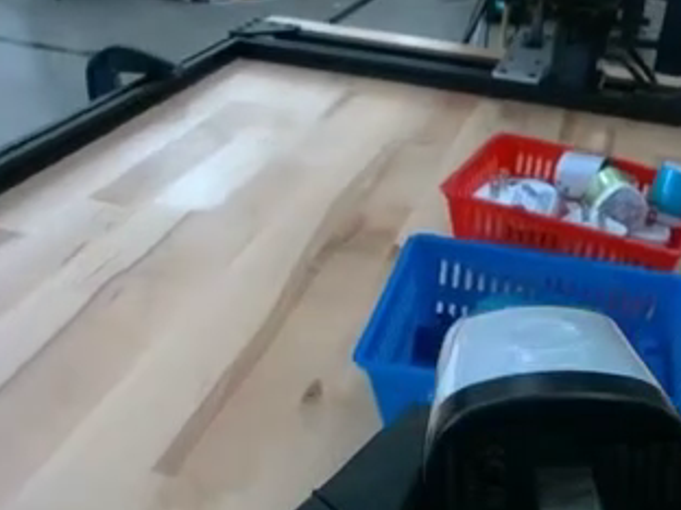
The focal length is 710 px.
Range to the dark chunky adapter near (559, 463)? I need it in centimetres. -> 7.4 cm
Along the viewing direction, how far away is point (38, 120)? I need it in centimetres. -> 273.8 cm
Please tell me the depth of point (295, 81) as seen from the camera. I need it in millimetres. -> 753 mm
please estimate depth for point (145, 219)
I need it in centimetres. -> 50.9 cm
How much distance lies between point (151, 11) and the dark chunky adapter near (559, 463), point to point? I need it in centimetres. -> 410.0 cm
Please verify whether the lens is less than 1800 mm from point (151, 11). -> nope
